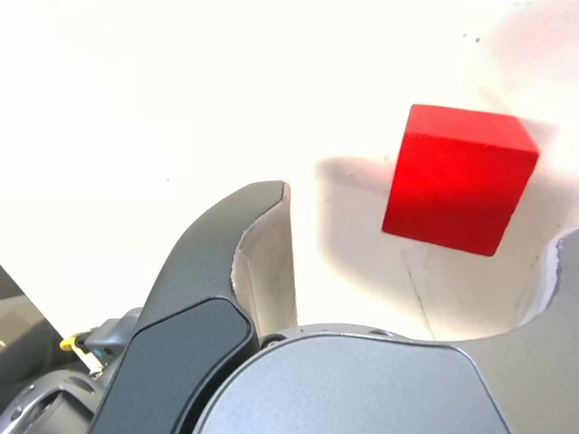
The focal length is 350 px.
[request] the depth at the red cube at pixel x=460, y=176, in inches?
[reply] 4.5 in
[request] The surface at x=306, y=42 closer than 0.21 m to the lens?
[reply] yes
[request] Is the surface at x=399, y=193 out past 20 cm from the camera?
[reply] no
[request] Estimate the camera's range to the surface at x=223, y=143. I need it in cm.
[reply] 18.8 cm
